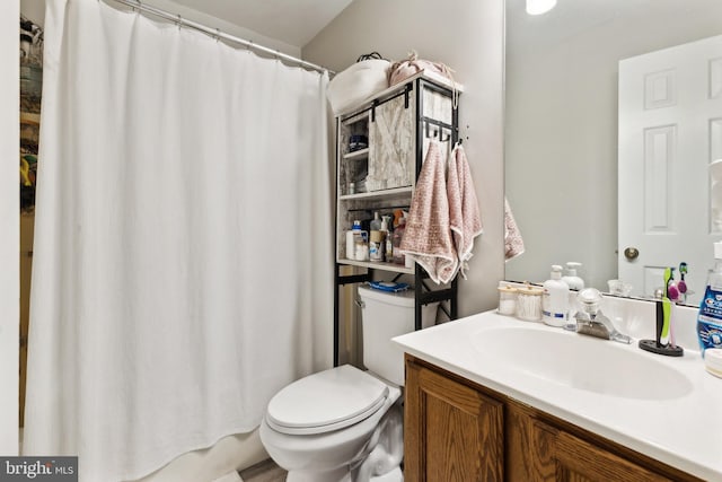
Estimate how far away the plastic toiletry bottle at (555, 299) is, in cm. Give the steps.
Edge pixels: (555, 264), (555, 326)
Actual span ≈ 18.8 cm
Span in the image = 326 - 264 = 62 px
Focal length ≈ 320 px
Depth = focal length · actual span / span in the image = 320 · 18.8 / 62 = 97.0 cm
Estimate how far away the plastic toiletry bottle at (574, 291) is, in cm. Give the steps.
Edge pixels: (571, 261), (574, 330)
Actual span ≈ 21.4 cm
Span in the image = √((574 - 571)² + (330 - 261)²) = 69 px
Depth = focal length · actual span / span in the image = 320 · 21.4 / 69 = 99.2 cm
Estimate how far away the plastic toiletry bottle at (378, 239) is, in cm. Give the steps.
Edge pixels: (377, 211), (377, 261)
Actual span ≈ 22.2 cm
Span in the image = 261 - 211 = 50 px
Depth = focal length · actual span / span in the image = 320 · 22.2 / 50 = 142.1 cm
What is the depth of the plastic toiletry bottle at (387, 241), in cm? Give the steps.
Edge pixels: (385, 214), (387, 262)
Actual span ≈ 21.0 cm
Span in the image = √((387 - 385)² + (262 - 214)²) = 48 px
Depth = focal length · actual span / span in the image = 320 · 21.0 / 48 = 140.0 cm
